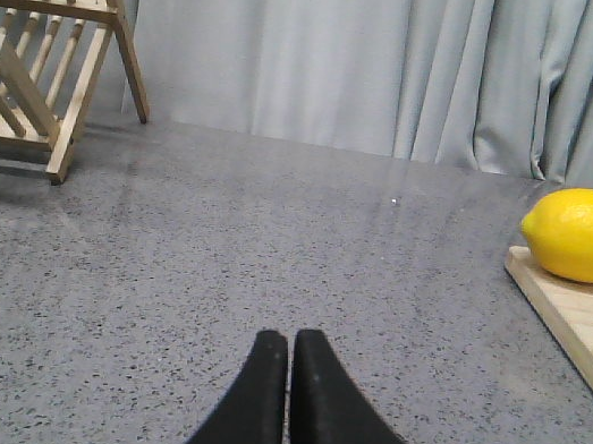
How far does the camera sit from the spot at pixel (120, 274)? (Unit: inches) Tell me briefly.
In camera coordinates, the spot at pixel (120, 274) has a depth of 13.7 in.
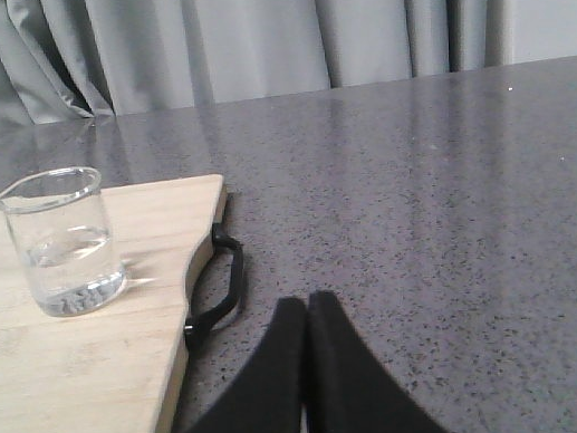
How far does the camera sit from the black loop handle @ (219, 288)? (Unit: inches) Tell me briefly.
In camera coordinates, the black loop handle @ (219, 288) has a depth of 12.4 in.
